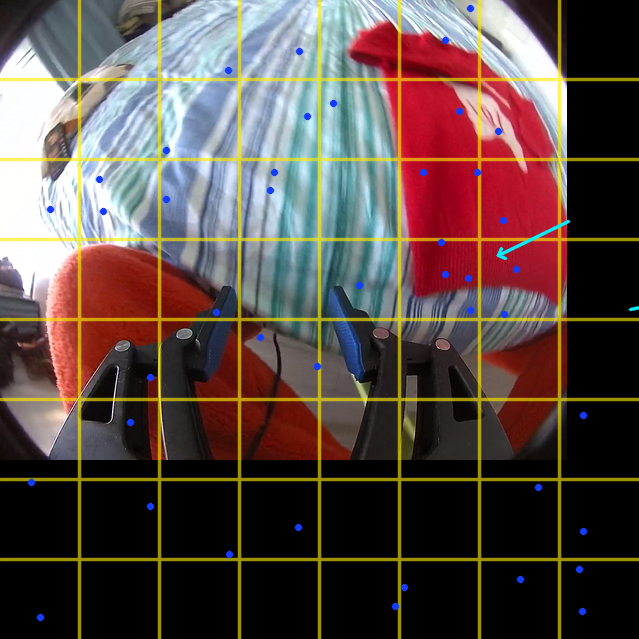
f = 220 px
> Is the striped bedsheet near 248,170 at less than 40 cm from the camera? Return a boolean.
true
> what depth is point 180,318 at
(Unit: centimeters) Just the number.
13.3
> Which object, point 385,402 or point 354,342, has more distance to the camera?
point 354,342
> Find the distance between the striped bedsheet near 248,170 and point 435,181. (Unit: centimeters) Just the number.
16.1
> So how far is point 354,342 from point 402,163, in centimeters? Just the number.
15.4
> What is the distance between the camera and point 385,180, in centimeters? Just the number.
15.6
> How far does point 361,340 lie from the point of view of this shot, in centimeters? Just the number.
7.2
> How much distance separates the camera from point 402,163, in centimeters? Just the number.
15.9
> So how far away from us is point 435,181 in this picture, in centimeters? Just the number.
14.9
